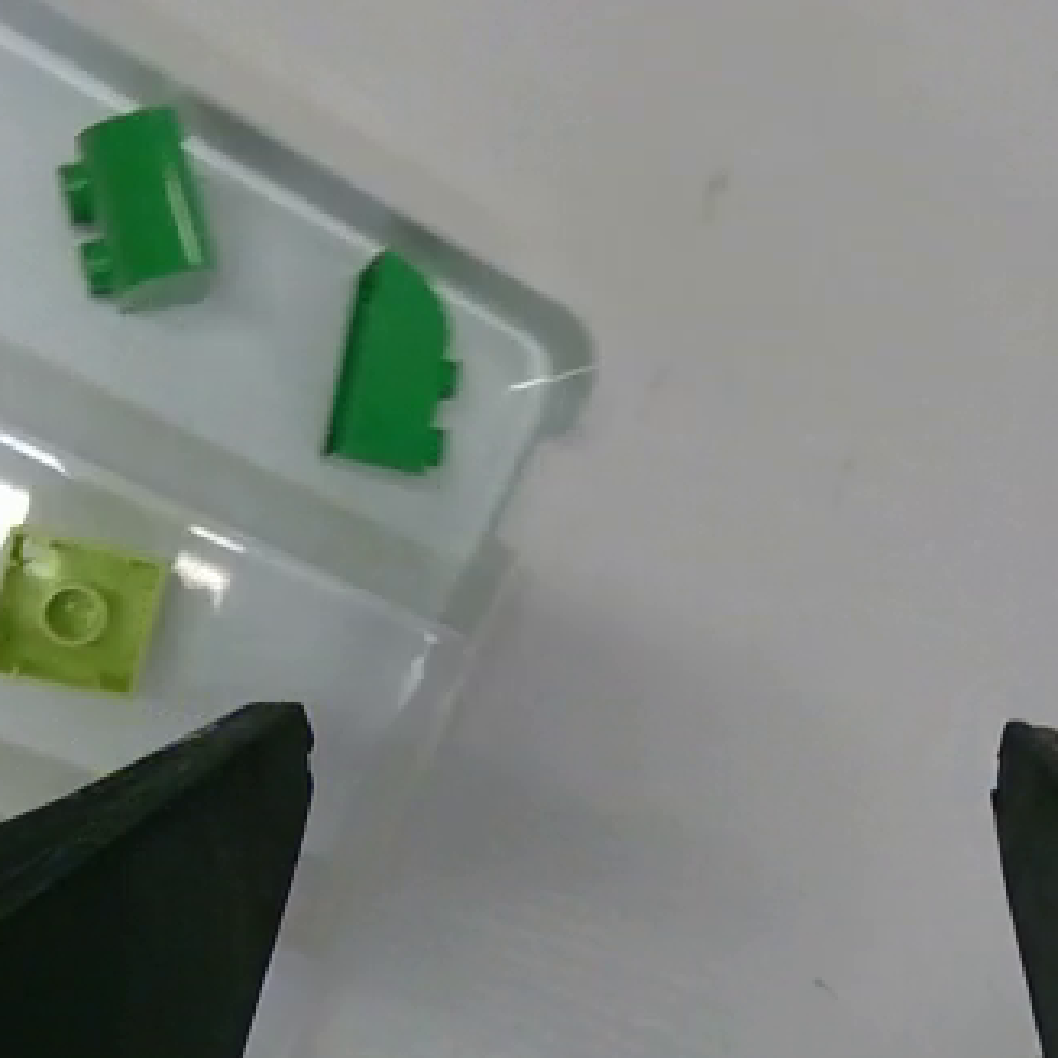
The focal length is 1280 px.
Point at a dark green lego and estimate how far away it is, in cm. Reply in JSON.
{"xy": [131, 192], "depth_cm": 25.3}
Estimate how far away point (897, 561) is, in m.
0.38
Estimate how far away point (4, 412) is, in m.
0.28
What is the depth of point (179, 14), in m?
0.29
